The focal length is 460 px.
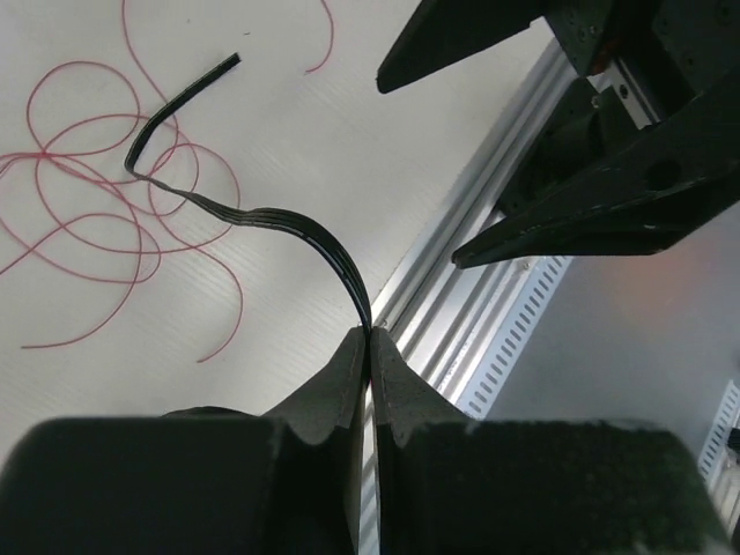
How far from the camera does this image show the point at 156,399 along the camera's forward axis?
1.107 ft

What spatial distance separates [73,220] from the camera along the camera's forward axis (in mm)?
318

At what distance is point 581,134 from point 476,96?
110mm

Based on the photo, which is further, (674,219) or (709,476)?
(709,476)

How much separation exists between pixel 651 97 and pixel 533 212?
0.209ft

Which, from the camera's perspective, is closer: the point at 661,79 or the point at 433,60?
the point at 661,79

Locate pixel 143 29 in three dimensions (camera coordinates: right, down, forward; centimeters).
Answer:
(-17.3, -19.3, 33.9)

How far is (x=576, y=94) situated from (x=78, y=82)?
486mm

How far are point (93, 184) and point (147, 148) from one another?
0.046 m

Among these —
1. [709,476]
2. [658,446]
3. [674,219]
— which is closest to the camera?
[658,446]

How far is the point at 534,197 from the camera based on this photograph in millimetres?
489

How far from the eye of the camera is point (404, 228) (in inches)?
16.81

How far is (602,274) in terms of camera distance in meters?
0.534

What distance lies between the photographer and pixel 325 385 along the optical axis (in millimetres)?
94

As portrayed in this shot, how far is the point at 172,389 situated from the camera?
0.342 metres

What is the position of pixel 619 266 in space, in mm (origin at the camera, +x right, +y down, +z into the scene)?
(298, -22, 545)

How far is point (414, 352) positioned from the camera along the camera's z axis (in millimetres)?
427

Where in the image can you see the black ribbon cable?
[279,219]

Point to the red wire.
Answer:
(104,197)

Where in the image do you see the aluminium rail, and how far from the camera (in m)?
(449, 315), 0.444 m
